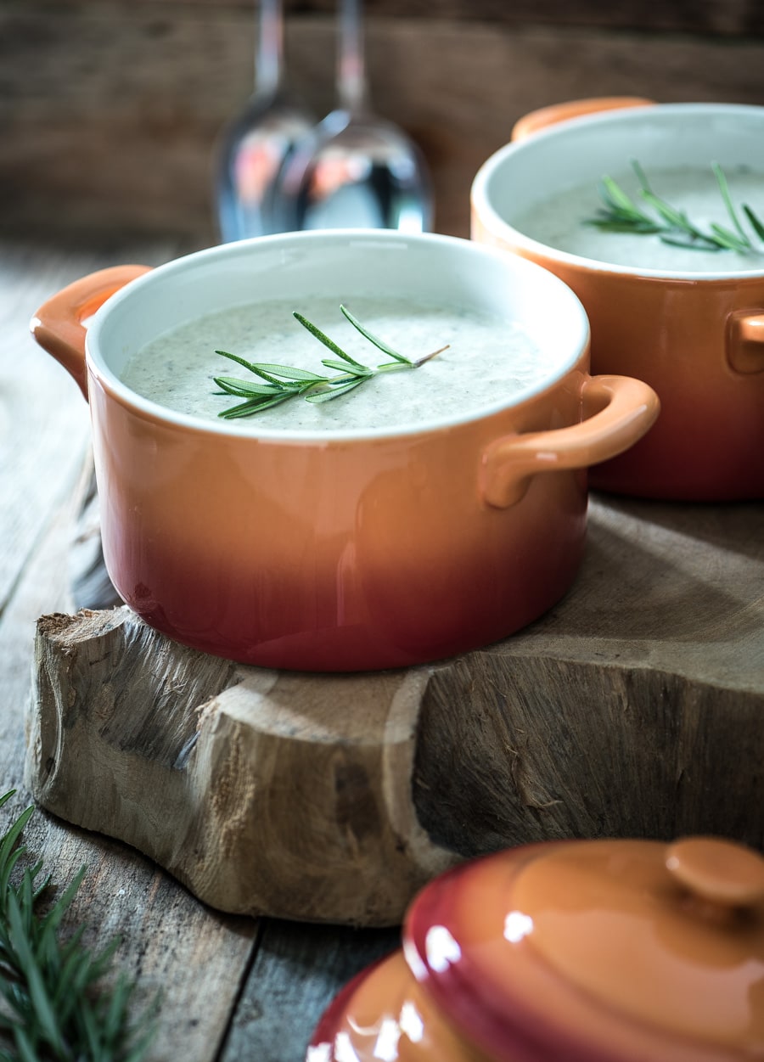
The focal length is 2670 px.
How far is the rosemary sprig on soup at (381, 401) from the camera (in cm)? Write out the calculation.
Edge pixels: (124, 367), (551, 365)
Real size ≈ 9.5 cm
Size in pixels = √((551 - 124)² + (367 - 365)²) = 427 px
Distance = focal length × real size / size in pixels = 2670 × 9.5 / 427 = 59.4 cm
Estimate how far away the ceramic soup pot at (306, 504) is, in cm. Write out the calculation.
Edge pixels: (89, 418), (656, 418)
Real size ≈ 11.8 cm
Size in pixels = 656 - 89 = 567 px
Distance = focal length × real size / size in pixels = 2670 × 11.8 / 567 = 55.6 cm
